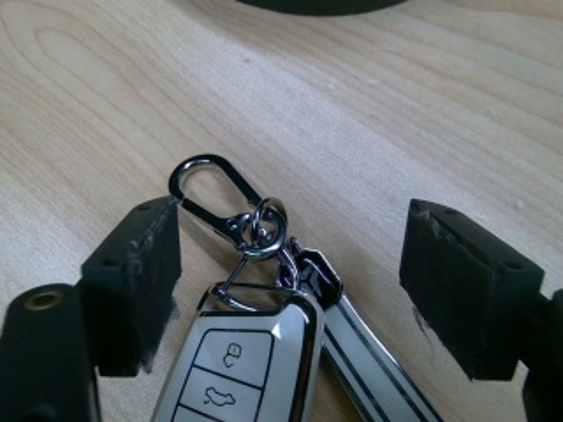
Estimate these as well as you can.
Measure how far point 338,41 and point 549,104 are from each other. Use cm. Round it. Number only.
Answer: 8
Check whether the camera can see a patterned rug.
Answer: nope
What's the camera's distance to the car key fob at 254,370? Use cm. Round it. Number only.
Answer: 9
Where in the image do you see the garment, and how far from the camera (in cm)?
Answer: garment not visible
